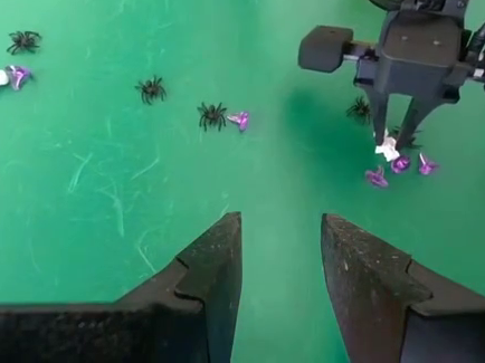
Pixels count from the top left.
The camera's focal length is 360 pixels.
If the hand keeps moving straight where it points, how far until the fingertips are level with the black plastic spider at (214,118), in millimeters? 257 mm
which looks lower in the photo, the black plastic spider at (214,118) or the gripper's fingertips The gripper's fingertips
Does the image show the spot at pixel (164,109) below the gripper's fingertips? No
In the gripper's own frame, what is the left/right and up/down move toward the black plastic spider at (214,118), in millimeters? Left by 47 mm; down by 24 mm
